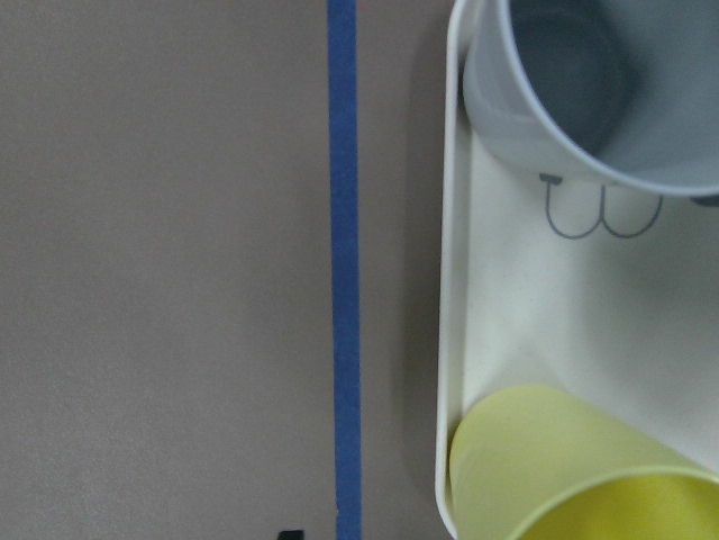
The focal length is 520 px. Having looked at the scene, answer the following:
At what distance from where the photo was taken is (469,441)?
0.18 metres

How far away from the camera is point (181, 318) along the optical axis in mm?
197

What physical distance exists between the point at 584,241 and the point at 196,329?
0.15m

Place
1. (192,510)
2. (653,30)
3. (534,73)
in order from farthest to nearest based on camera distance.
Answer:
(192,510) → (534,73) → (653,30)

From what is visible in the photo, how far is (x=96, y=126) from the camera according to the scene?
0.19 m

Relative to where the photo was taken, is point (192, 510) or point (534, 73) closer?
point (534, 73)

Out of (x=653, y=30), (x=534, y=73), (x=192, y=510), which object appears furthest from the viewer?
(x=192, y=510)

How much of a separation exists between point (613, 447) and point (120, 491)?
17.9cm

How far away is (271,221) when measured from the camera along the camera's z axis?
0.634ft

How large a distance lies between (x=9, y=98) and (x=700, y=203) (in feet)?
0.83

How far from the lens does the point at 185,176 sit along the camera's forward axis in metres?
0.19

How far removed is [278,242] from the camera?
194 millimetres

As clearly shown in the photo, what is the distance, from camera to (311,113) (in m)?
0.19

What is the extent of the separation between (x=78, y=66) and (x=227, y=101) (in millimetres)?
54

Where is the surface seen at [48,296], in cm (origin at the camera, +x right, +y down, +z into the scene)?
(-11.6, 0.9, 19.5)

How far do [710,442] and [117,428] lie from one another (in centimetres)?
23.2

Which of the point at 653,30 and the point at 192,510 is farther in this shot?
the point at 192,510

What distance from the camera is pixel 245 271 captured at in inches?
7.68

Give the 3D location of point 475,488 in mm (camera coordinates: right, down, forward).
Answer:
(33, 61, 148)

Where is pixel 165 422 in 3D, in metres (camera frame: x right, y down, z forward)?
(-0.075, 0.058, 0.202)

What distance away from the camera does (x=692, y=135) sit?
14.1cm

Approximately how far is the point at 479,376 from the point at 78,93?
0.18m
